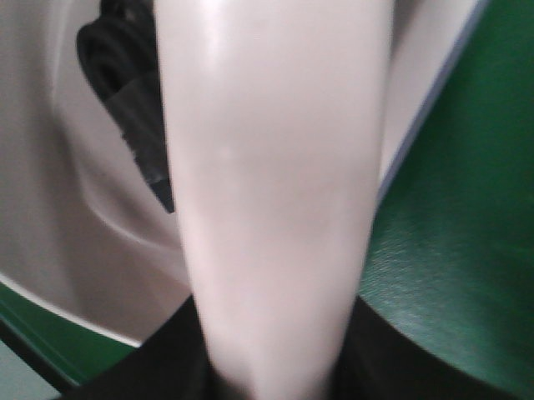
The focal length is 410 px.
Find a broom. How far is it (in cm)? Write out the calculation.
Location: (275, 192)
Edges: (174, 200), (375, 200)
Size in the image = 375 - 174 = 201 px
Real size ≈ 4.0 cm
Distance from the camera = focal length × real size / size in the image = 410 × 4.0 / 201 = 8.2 cm
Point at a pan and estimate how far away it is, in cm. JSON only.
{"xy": [50, 167], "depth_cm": 17.4}
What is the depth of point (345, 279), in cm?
8.1
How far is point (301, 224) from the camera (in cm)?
7.7
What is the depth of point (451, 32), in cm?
15.9
